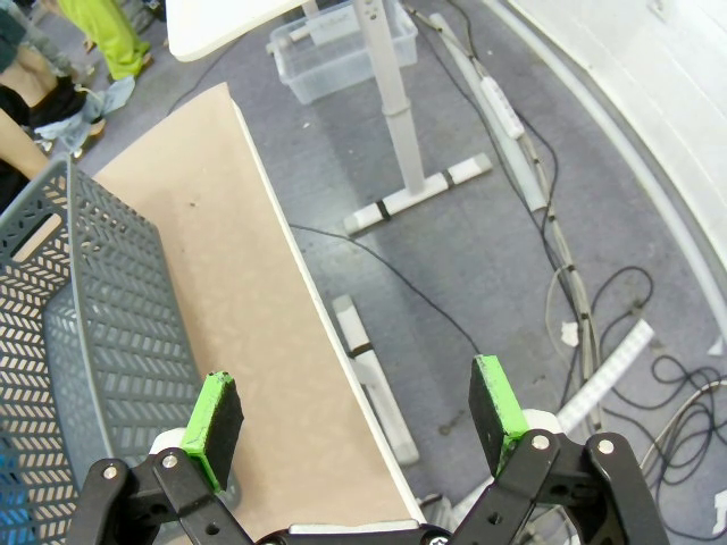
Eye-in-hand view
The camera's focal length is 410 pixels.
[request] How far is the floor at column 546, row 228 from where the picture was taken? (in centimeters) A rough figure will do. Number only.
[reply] 115
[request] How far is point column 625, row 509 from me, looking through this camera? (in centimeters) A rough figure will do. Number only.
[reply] 7
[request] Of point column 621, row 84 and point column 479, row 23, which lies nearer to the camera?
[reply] point column 621, row 84
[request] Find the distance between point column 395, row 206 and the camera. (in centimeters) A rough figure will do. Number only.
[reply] 125
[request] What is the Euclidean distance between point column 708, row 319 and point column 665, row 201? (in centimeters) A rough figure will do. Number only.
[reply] 40
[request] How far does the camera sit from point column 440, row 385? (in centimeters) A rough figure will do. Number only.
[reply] 111
